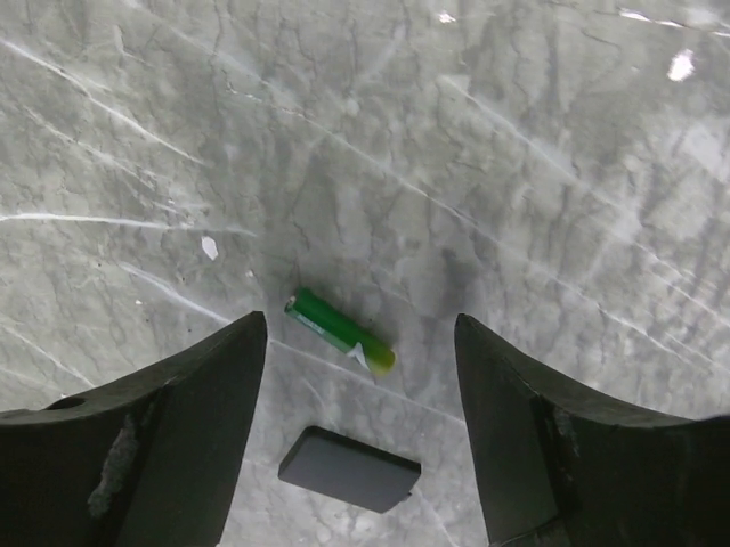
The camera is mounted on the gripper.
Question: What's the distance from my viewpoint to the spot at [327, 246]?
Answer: Looks like 14.4 cm.

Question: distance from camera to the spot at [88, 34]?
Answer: Maybe 11.4 cm.

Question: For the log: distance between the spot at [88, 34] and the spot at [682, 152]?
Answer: Roughly 16.2 cm.

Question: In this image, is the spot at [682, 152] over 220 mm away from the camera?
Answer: no

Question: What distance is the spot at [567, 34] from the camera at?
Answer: Its depth is about 10.9 cm.

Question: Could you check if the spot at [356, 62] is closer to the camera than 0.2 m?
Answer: yes

